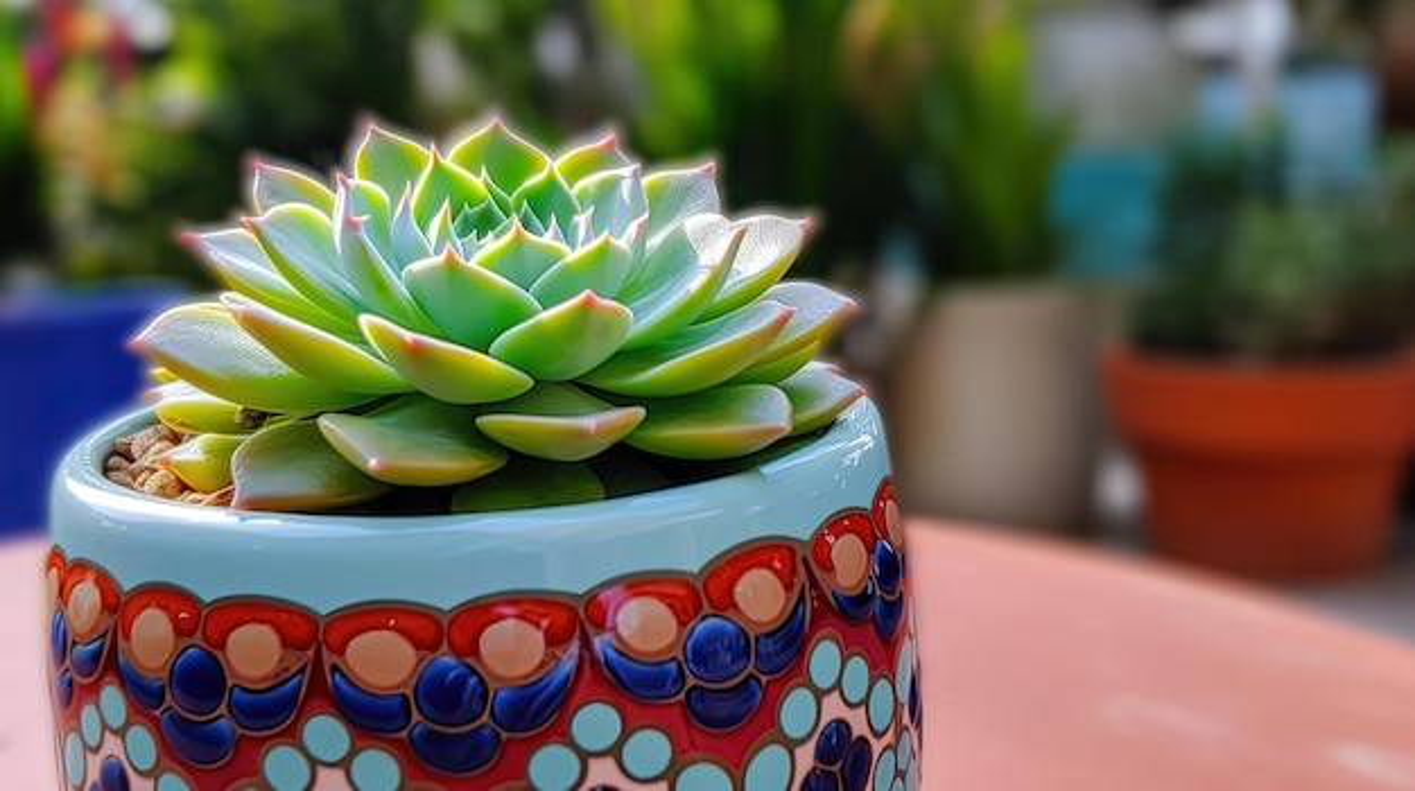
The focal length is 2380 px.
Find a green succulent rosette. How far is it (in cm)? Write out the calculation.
Location: (487, 331)
Endpoints: (141, 351), (853, 303)
Apparent size = √((853 - 141)² + (351 - 303)²) = 714 px
Physical size ≈ 11.0 cm
Distance from the camera = focal length × physical size / apparent size = 2380 × 11.0 / 714 = 36.7 cm
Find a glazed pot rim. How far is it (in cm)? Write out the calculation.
Location: (403, 525)
Endpoints: (50, 498), (878, 437)
Apparent size = √((878 - 50)² + (498 - 437)²) = 830 px
Physical size ≈ 12.8 cm
Distance from the camera = focal length × physical size / apparent size = 2380 × 12.8 / 830 = 36.7 cm
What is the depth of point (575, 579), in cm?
34.4
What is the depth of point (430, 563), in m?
0.340
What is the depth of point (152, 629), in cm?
35.1
